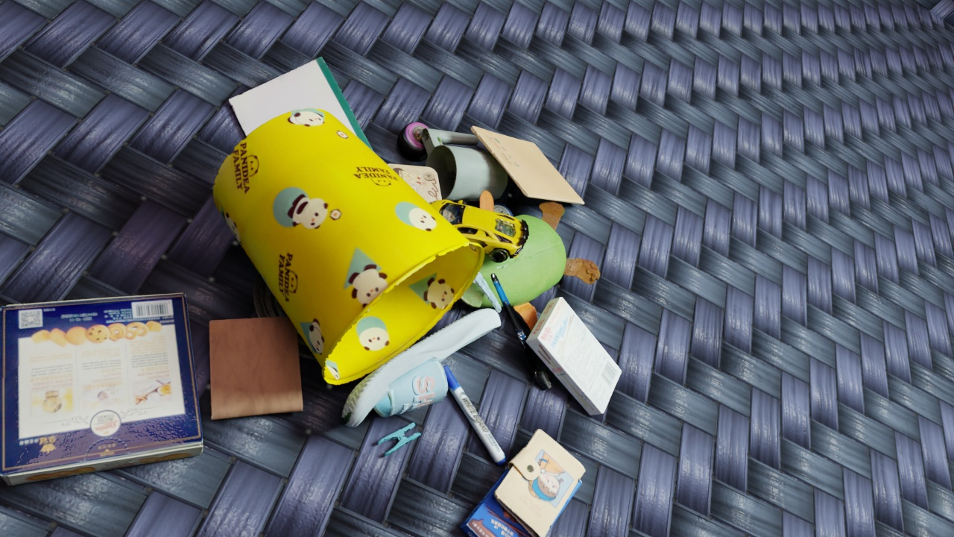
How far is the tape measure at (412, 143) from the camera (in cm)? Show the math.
Edge pixels: (412, 122), (412, 161)
Real span across the view: about 6.1 cm
Span in the image = 161 - 122 = 39 px
Focal length: about 680 px
Distance from the camera = focal length * real span / span in the image = 680 * 6.1 / 39 = 106.4 cm
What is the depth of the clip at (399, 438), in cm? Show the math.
Edge pixels: (378, 445), (415, 423)
Real span across the view: about 5.3 cm
Span in the image = sqrt((415 - 378)^2 + (445 - 423)^2) = 43 px
Distance from the camera = focal length * real span / span in the image = 680 * 5.3 / 43 = 83.8 cm
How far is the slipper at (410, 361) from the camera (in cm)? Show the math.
Edge pixels: (342, 416), (494, 310)
Real span across the view: about 22.9 cm
Span in the image = sqrt((494 - 342)^2 + (416 - 310)^2) = 185 px
Distance from the camera = focal length * real span / span in the image = 680 * 22.9 / 185 = 84.2 cm
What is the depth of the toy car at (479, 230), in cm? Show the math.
Edge pixels: (432, 206), (529, 232)
Real span across the view: about 13.5 cm
Span in the image = sqrt((529 - 432)^2 + (232 - 206)^2) = 100 px
Distance from the camera = focal length * real span / span in the image = 680 * 13.5 / 100 = 91.8 cm
